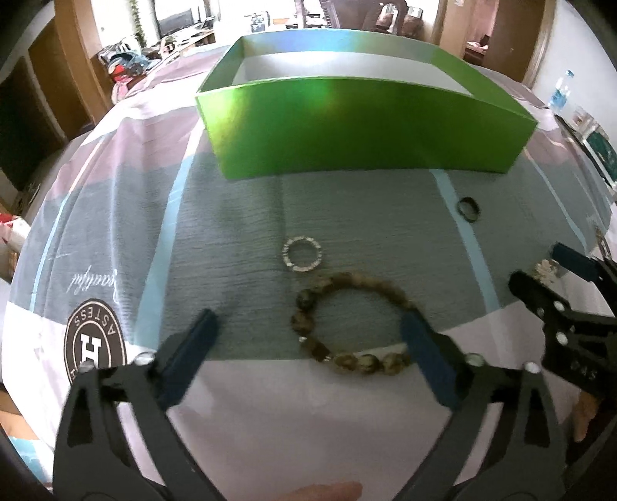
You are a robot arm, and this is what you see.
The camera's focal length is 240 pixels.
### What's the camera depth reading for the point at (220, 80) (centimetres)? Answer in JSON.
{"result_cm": 14.2}

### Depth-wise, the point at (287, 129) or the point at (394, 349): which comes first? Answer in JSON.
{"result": "point at (394, 349)"}

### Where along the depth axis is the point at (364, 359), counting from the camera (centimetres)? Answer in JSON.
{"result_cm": 10.3}

